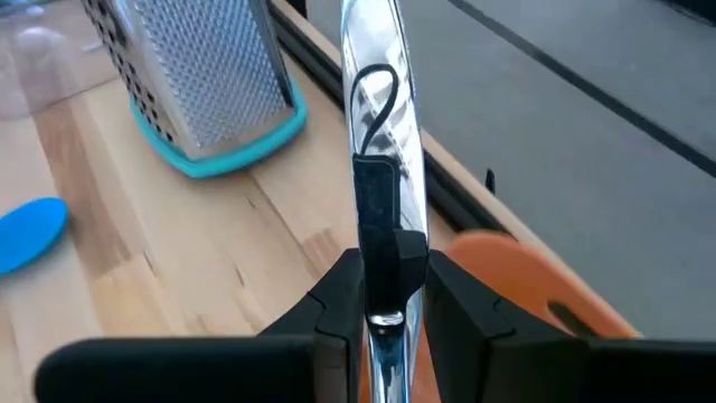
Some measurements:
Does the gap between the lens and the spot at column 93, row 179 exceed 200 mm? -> yes
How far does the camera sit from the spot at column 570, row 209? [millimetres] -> 1241 mm
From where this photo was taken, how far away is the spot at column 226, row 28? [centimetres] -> 20.4 cm
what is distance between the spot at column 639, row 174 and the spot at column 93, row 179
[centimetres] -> 161.5 cm
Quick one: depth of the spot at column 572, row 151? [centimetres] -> 138.0 cm
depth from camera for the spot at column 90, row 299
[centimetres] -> 23.4 cm
